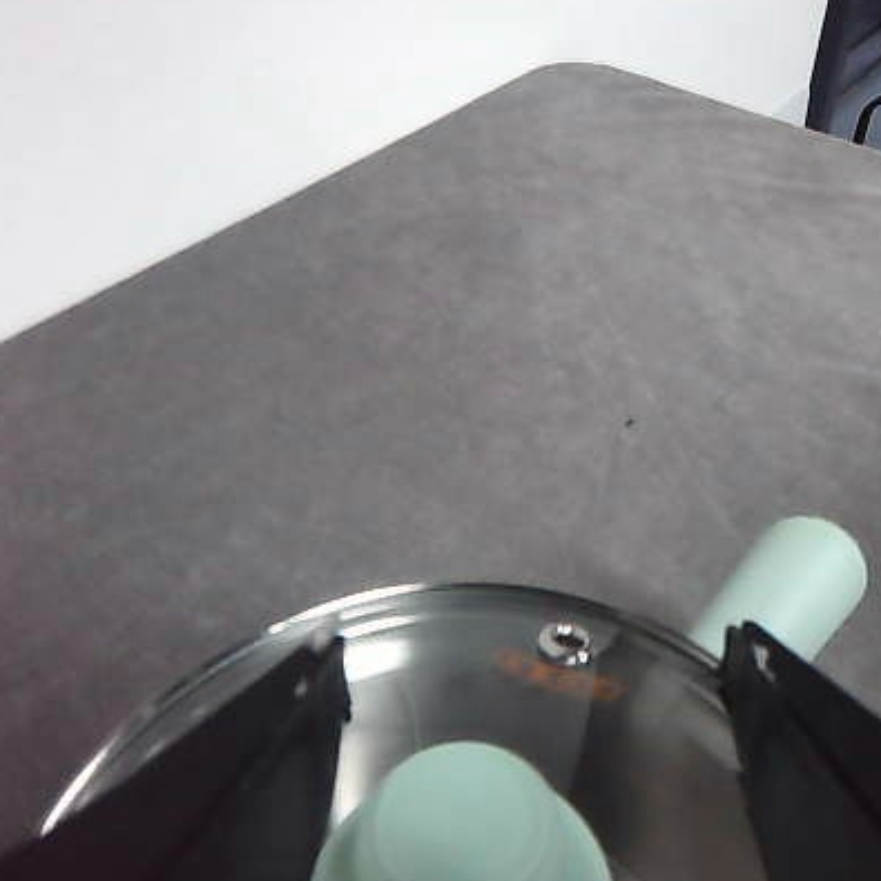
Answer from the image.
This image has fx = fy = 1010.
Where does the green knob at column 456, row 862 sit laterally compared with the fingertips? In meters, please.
0.013 left
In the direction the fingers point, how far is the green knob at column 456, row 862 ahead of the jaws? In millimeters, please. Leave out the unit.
9
